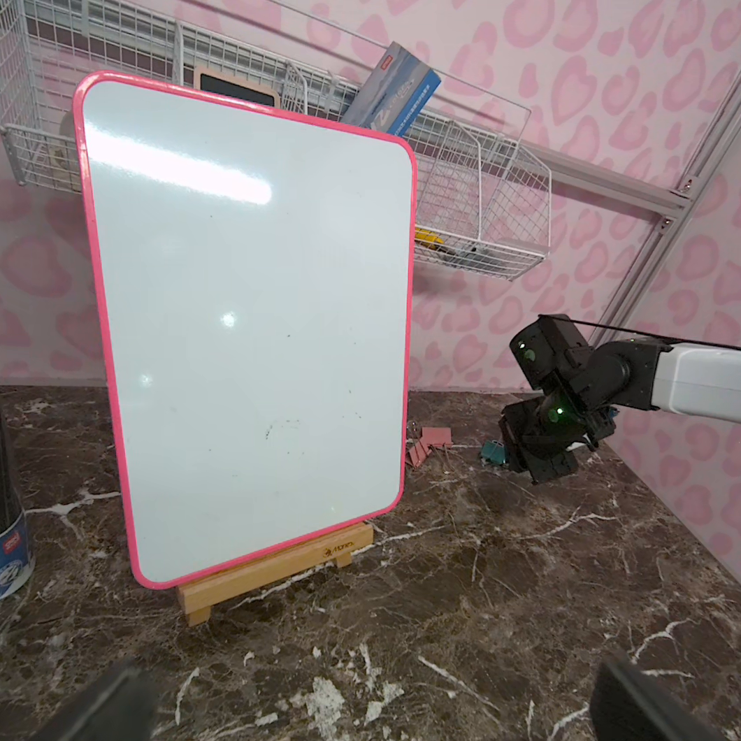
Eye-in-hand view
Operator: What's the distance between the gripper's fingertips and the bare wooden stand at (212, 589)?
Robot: It's 33.3 centimeters.
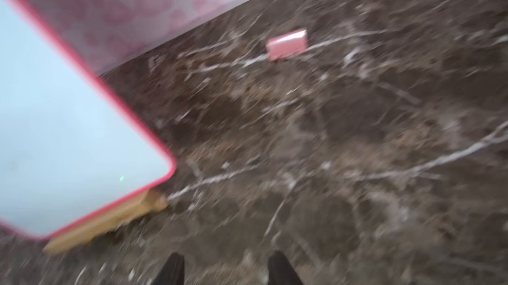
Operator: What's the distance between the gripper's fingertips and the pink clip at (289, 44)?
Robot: It's 28.7 centimeters.
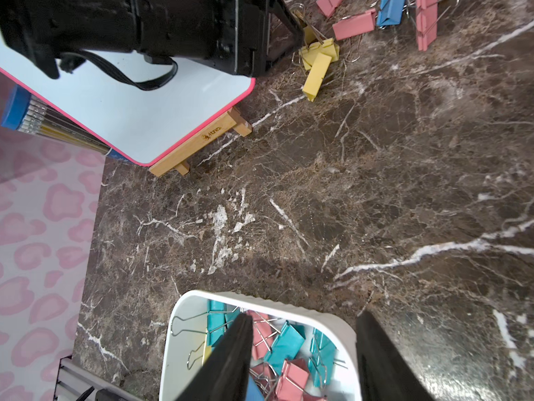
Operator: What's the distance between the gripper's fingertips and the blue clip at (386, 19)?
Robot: It's 32.3 centimeters.
